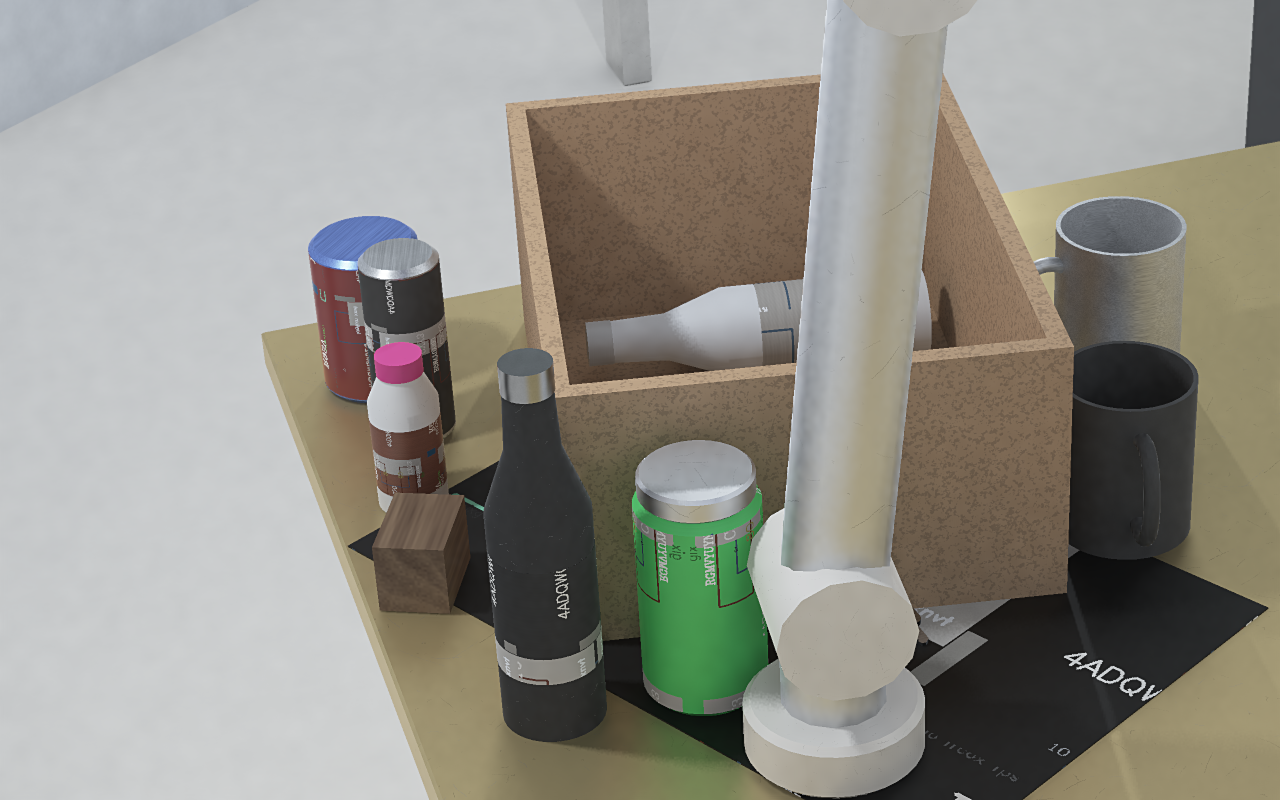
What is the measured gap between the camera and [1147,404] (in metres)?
1.749

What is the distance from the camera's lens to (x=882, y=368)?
1.422m

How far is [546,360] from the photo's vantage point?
4.927ft

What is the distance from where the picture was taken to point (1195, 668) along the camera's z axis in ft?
5.318

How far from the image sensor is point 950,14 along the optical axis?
1.315 metres

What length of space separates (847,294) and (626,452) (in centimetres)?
24.9

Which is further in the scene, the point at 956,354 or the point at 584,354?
the point at 584,354

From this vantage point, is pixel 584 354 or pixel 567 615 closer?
pixel 567 615

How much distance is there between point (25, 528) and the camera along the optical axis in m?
3.454

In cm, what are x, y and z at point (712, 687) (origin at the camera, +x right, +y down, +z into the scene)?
(4.1, 16.2, 158.8)

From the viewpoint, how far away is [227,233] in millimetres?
4109

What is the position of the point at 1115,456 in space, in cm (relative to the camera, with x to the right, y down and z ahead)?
(28.3, 3.4, 168.1)

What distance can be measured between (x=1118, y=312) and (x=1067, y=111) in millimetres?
2525

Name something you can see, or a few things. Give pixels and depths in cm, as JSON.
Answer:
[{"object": "block", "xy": [421, 553], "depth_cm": 168.6}, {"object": "jar", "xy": [698, 576], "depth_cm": 154.9}]

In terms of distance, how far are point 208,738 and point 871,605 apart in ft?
5.634

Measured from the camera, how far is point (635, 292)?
199.8cm

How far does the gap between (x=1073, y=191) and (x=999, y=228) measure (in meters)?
0.430
